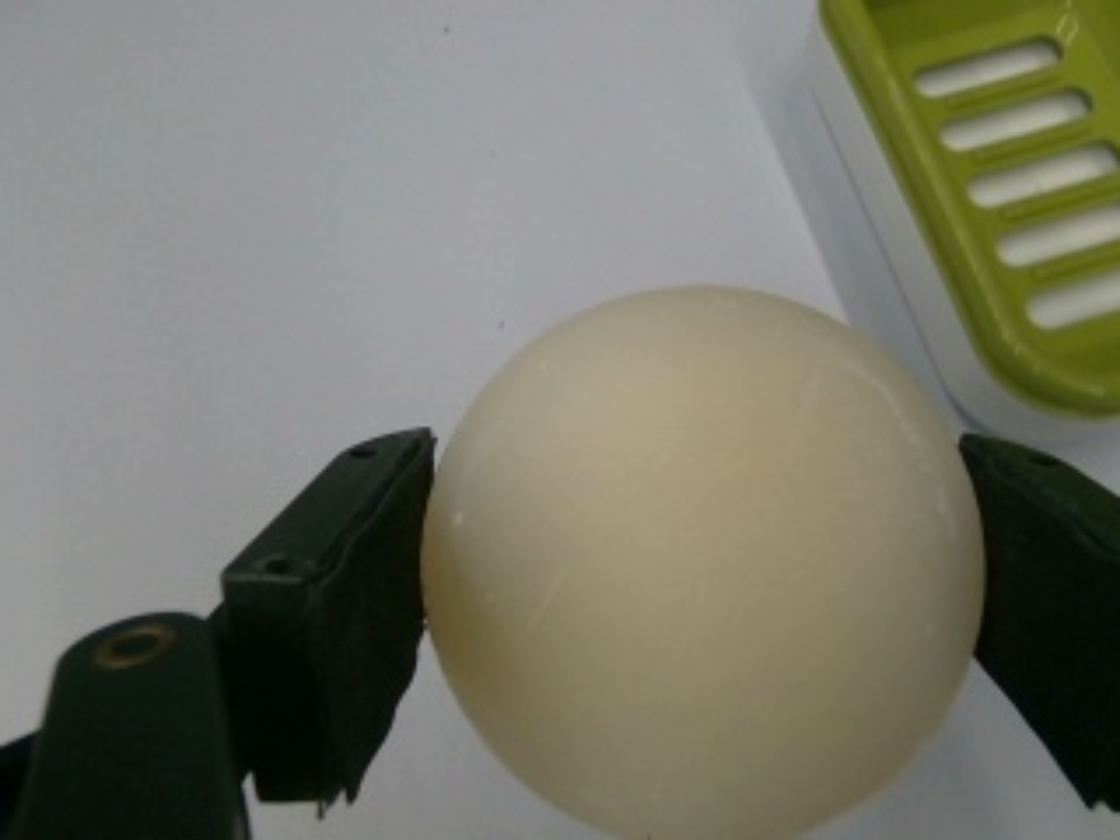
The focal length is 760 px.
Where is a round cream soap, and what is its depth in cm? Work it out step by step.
Position in the image: (705, 533)
Edges: (425, 563), (981, 563)
Span in the image = 981 - 425 = 556 px
Physical span ≈ 6.1 cm
Depth = focal length * physical span / span in the image = 760 * 6.1 / 556 = 8.3 cm
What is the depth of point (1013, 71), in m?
0.202
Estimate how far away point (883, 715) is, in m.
0.078
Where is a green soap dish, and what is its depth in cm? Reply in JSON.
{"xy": [1114, 138], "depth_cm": 19.3}
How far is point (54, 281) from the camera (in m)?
0.206
